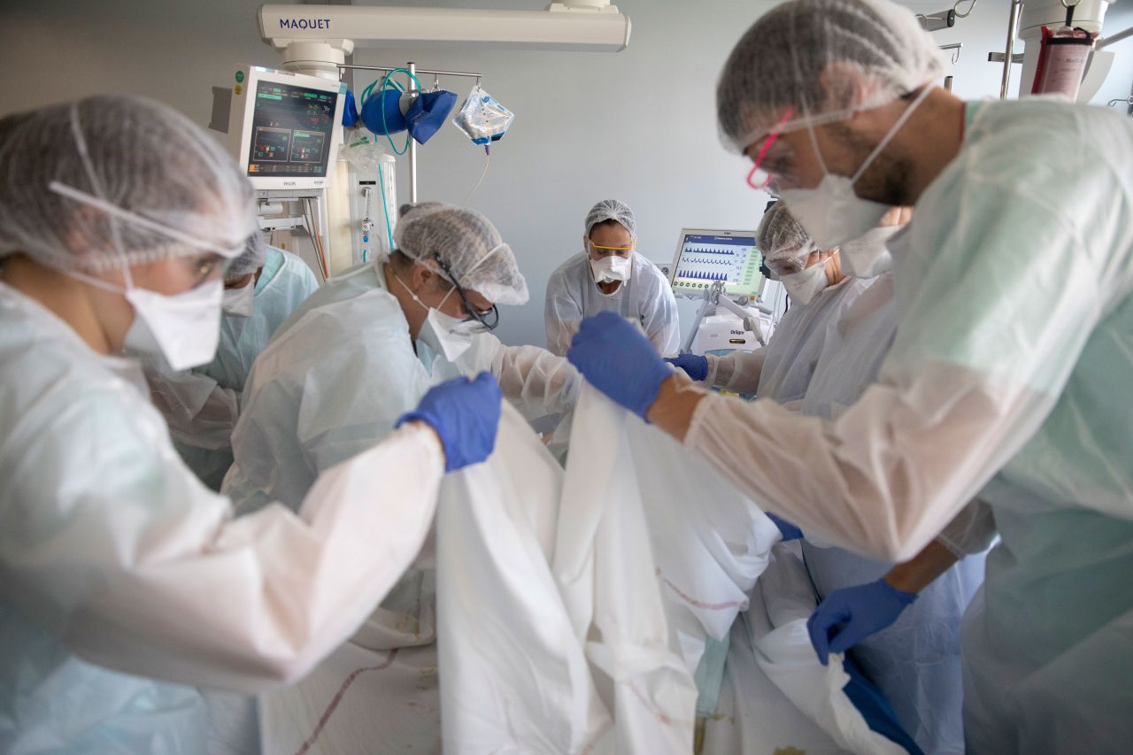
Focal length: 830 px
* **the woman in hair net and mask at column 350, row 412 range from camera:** 1.4 m
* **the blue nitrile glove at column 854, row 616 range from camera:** 1.3 m
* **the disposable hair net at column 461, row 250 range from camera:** 1.5 m
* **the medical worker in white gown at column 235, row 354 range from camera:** 2.0 m
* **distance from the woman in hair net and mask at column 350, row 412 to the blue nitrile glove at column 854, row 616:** 0.9 m
